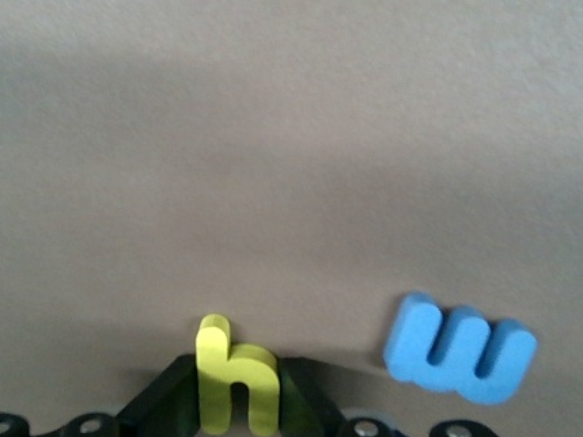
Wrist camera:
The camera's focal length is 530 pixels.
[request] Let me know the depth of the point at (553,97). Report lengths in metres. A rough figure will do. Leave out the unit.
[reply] 0.14
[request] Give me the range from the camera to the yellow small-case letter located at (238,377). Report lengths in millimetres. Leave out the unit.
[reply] 145
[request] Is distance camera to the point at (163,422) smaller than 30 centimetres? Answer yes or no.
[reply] yes
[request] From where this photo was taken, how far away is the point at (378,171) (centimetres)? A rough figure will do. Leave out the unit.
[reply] 14
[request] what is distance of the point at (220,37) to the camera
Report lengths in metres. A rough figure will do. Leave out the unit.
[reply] 0.13
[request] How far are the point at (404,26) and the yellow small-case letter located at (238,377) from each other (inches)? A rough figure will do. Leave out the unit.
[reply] 4
